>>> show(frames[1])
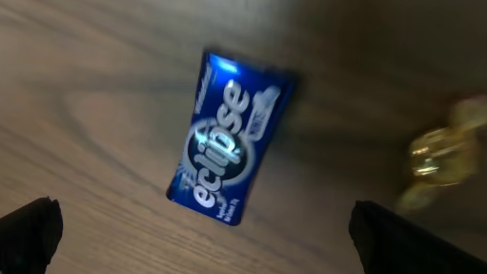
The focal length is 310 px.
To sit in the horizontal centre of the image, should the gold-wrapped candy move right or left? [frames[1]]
left

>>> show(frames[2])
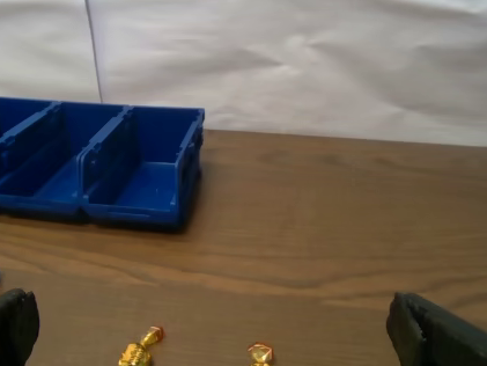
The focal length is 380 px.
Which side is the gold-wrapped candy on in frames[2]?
left

